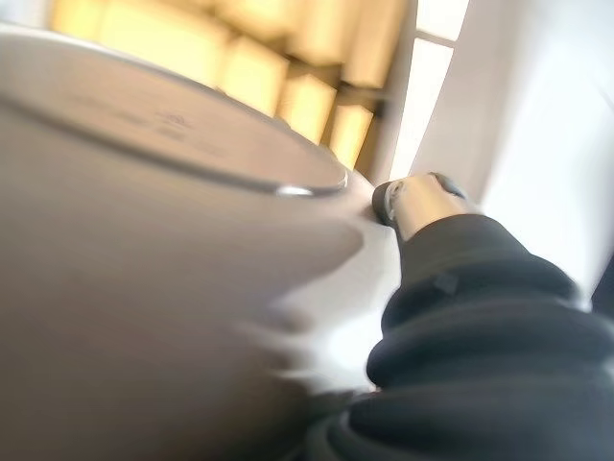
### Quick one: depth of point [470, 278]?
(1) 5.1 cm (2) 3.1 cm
1

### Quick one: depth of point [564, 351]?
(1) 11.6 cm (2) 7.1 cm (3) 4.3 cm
3

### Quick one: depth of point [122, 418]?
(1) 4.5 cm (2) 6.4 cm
1

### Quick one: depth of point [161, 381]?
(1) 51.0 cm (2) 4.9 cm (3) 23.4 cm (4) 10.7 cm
2

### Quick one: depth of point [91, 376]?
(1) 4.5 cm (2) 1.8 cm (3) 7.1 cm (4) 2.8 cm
1

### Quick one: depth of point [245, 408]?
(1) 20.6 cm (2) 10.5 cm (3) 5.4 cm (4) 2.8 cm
3

